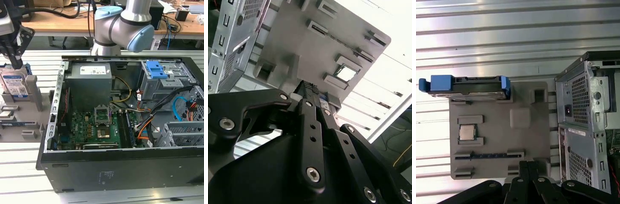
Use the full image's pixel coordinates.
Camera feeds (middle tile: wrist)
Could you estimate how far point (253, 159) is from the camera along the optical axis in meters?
0.065

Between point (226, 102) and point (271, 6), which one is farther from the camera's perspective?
point (271, 6)

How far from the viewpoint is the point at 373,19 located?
1.067 feet

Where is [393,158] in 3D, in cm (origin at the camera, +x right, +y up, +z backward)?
(85.3, -58.2, -179.2)

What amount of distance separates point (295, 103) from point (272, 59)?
0.256m

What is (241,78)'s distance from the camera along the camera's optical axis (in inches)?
14.94

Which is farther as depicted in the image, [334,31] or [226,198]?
[334,31]

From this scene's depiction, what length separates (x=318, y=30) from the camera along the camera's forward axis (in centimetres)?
30.7

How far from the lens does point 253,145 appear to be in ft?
1.631

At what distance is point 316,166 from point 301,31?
30.4cm

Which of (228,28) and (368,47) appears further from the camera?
(368,47)

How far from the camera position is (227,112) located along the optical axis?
0.074 metres

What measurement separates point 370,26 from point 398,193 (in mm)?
316

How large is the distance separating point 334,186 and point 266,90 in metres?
0.068

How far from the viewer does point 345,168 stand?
3.09 inches

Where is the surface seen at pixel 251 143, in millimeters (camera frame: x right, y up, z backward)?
(-175, -123, -491)

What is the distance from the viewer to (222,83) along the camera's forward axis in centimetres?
28.1
